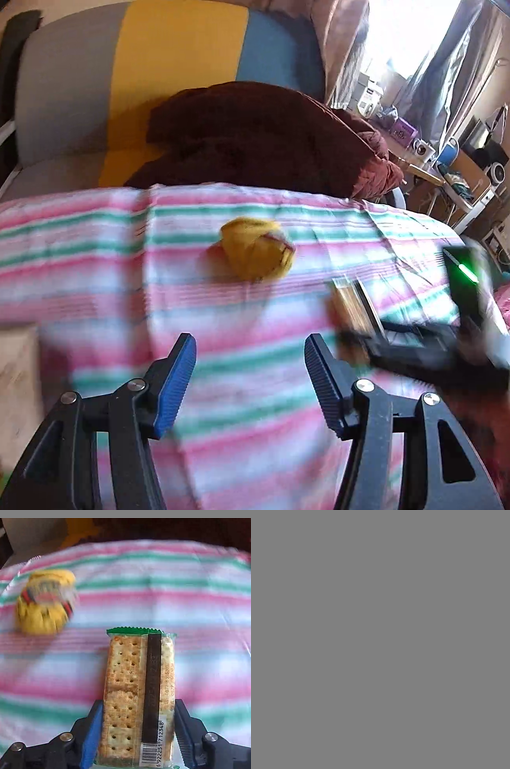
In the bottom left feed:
How wide is the cracker packet at (138, 700), for grasping purposes? A rough figure will do. Spell it out. Five centimetres
Depth of the cracker packet at (138, 700) from the viewer? A rough figure will do. Spell it out. Eleven centimetres
